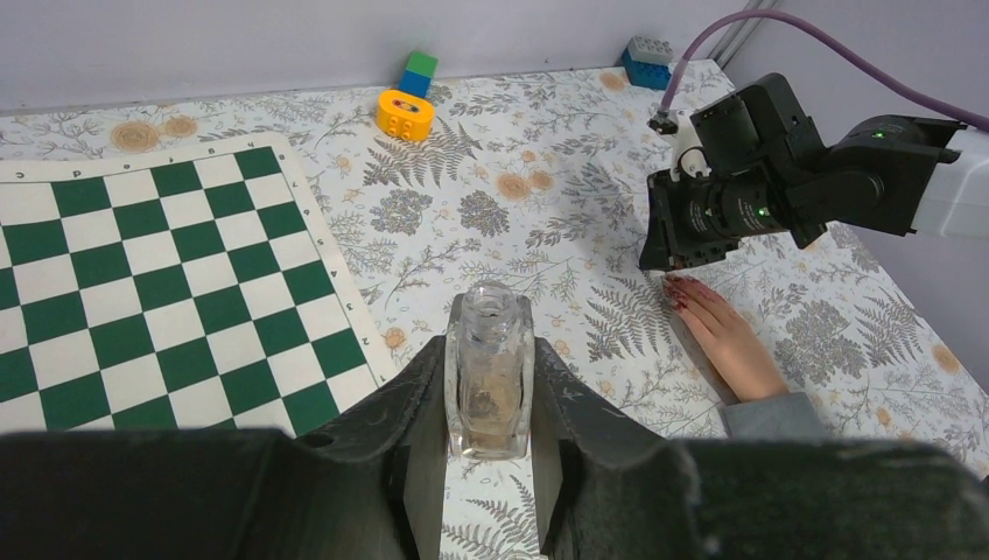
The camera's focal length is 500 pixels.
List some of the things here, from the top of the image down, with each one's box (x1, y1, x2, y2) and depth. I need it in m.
gray toy block: [627, 36, 674, 65], 0.749 m
blue toy block: [622, 49, 671, 90], 0.757 m
green toy block: [406, 51, 439, 79], 0.597 m
blue toy block: [398, 70, 432, 99], 0.584 m
yellow toy block: [377, 90, 435, 141], 0.553 m
green white checkered board: [0, 134, 394, 435], 0.431 m
mannequin hand: [664, 275, 788, 402], 0.514 m

